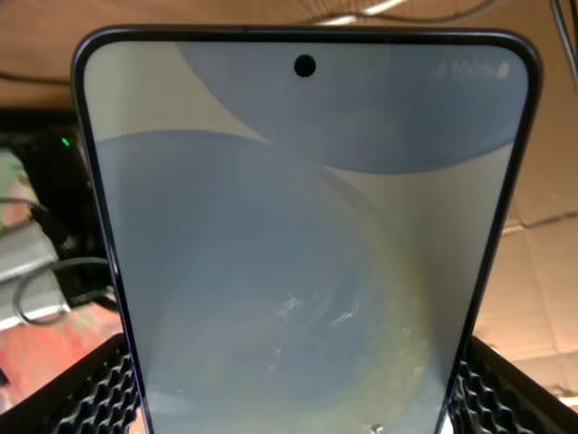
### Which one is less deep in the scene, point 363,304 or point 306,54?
Of point 363,304 and point 306,54, the shallower in depth is point 306,54.

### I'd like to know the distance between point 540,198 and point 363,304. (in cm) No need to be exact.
The distance separating point 540,198 and point 363,304 is roughly 91 centimeters.

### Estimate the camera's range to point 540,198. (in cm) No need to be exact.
Point 540,198 appears at a camera distance of 83 centimeters.

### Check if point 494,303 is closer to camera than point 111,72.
no

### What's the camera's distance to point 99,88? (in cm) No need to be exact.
The scene depth at point 99,88 is 6 centimeters.

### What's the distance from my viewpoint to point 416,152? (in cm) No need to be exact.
The depth of point 416,152 is 7 centimeters.

